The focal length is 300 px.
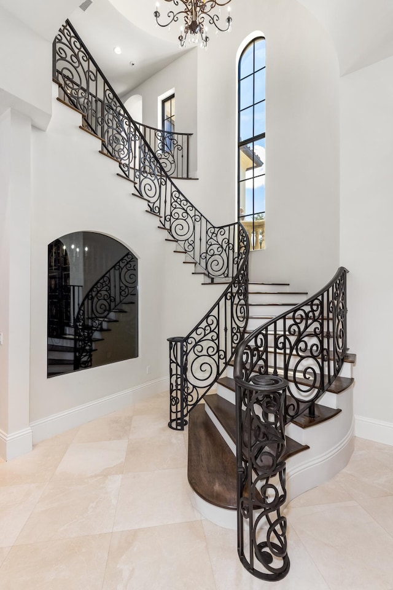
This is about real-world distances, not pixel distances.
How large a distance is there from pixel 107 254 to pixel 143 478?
257 centimetres

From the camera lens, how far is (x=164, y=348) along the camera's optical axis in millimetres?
4457

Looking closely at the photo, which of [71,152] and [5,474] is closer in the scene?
[5,474]

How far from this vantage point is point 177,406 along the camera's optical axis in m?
3.33

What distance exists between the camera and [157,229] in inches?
174

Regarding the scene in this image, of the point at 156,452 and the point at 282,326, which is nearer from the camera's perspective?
the point at 156,452

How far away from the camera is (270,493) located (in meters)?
1.99

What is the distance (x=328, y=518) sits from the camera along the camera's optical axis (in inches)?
76.7

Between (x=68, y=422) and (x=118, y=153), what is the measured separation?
352cm

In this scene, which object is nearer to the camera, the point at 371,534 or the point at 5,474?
the point at 371,534

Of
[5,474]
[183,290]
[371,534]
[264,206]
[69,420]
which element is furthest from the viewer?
[264,206]

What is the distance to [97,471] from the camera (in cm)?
249

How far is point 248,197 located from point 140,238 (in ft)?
8.98

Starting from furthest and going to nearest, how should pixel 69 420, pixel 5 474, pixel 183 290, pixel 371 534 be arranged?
1. pixel 183 290
2. pixel 69 420
3. pixel 5 474
4. pixel 371 534

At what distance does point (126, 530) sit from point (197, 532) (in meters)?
0.44

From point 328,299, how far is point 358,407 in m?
1.32

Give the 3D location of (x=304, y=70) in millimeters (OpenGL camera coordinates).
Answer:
(1747, 3628, -4809)

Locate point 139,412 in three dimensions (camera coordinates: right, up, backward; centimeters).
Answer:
(-71, -147, -370)

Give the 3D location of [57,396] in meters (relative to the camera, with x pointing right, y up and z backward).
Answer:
(-1.49, -1.09, -3.18)

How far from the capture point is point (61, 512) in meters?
2.01

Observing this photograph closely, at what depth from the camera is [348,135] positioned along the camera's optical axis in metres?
3.25

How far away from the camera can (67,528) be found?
73.6 inches

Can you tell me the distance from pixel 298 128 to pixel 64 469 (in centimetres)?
562
